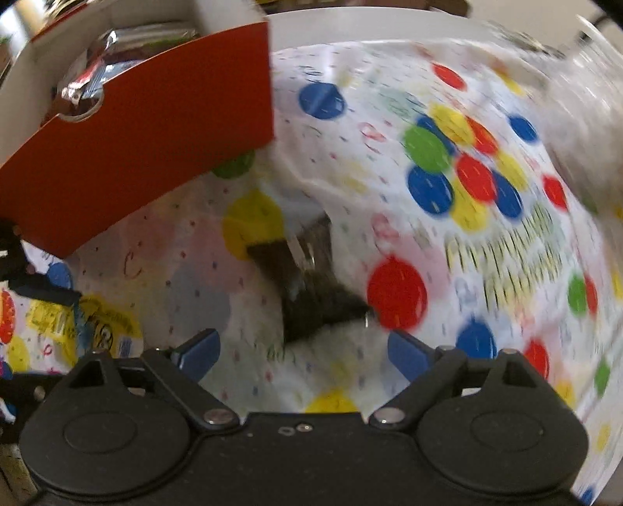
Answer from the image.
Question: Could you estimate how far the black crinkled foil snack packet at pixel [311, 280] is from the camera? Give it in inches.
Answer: Approx. 6.1 inches.

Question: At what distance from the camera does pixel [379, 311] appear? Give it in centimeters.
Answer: Approx. 17.9 centimeters.

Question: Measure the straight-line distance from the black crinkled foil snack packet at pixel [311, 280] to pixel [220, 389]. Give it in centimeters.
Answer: Approx. 8.7 centimeters.

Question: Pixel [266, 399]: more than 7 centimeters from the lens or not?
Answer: Yes.

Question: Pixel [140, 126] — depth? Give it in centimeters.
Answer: Approx. 12.9 centimeters.

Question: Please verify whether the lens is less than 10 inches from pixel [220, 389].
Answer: Yes.

